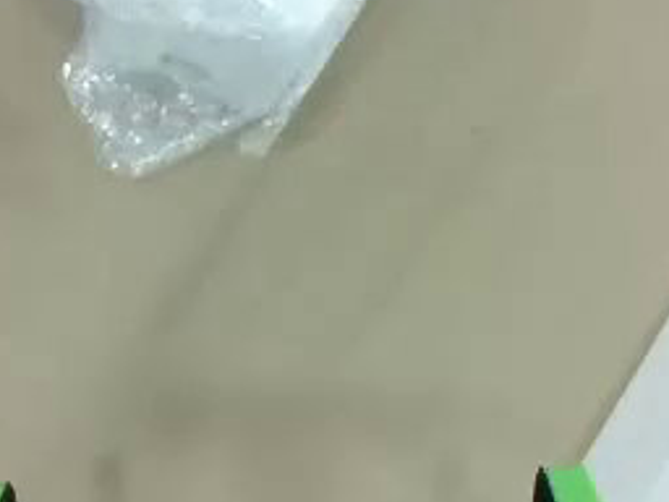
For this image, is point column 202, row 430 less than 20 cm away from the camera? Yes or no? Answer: No
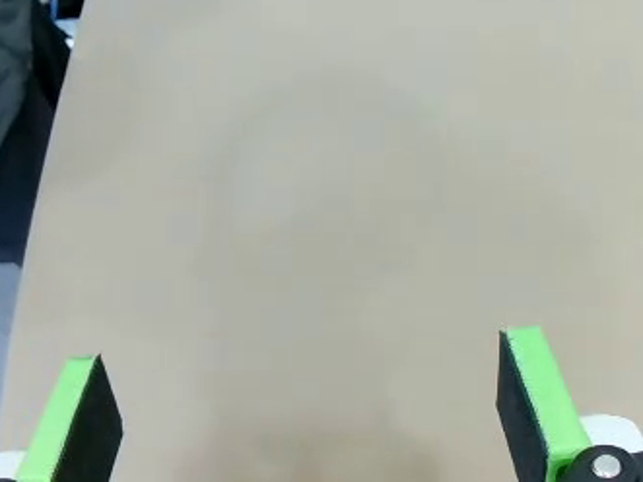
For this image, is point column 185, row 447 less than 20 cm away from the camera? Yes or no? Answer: No
